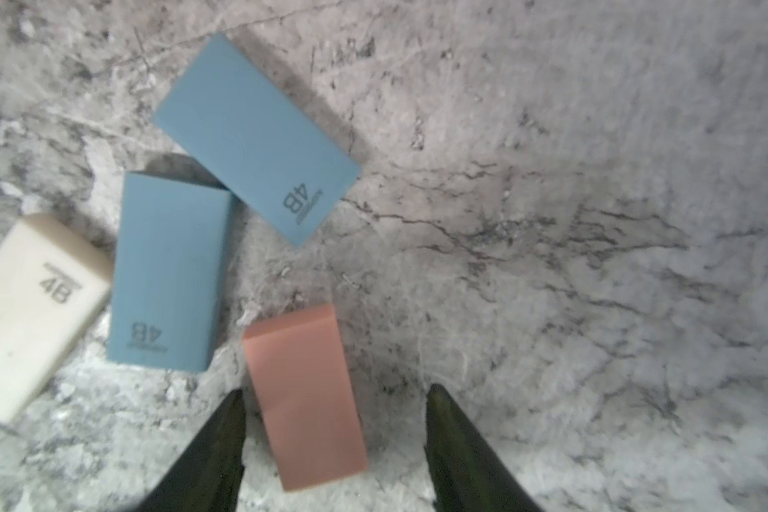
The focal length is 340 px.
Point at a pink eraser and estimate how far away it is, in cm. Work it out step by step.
Position in the image: (304, 400)
Edge pixels: (259, 409), (351, 387)
Size in the image = √((351 - 259)² + (409 - 387)²) = 95 px
True size ≈ 2.4 cm
Depth = focal length · true size / size in the image = 340 · 2.4 / 95 = 8.6 cm
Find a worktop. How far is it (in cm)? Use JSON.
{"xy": [596, 187], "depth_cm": 9.6}
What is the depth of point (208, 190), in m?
0.08
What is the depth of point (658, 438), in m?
0.11
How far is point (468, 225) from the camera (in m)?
0.10
